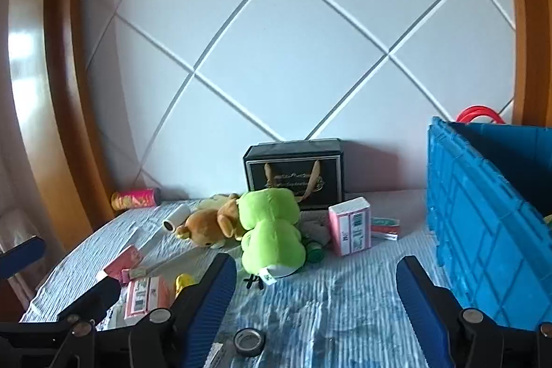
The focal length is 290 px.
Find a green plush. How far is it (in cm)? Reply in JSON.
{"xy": [268, 212], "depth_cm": 61.5}
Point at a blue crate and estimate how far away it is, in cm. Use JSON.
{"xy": [494, 178], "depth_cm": 29.7}
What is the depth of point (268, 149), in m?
0.83
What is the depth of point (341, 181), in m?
0.81
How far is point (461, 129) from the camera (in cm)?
56.5
